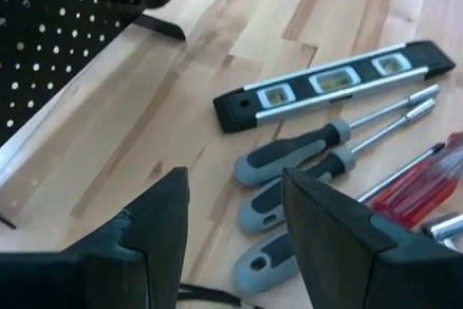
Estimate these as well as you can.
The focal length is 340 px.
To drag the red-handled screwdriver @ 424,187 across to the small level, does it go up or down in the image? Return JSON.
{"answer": "up"}
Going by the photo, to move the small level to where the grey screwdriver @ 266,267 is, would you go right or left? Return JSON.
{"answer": "left"}
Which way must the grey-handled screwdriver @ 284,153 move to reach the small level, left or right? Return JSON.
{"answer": "right"}
